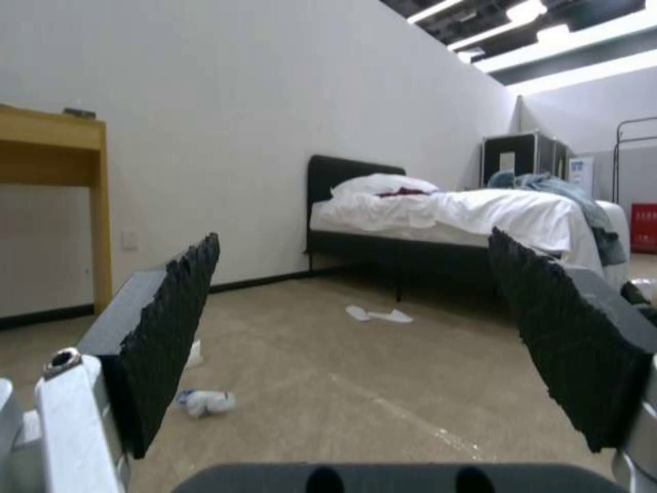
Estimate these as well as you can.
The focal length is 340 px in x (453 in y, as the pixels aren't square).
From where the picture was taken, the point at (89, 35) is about 6.3 feet away.
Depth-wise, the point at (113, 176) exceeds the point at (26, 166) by 1.1 feet.
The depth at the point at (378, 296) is 8.0 feet.
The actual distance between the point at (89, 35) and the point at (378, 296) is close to 7.1 feet.
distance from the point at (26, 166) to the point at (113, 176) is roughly 1.3 feet
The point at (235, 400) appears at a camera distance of 3.7 feet.
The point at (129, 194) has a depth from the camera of 7.0 feet.
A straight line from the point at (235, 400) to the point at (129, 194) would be 5.0 feet long.
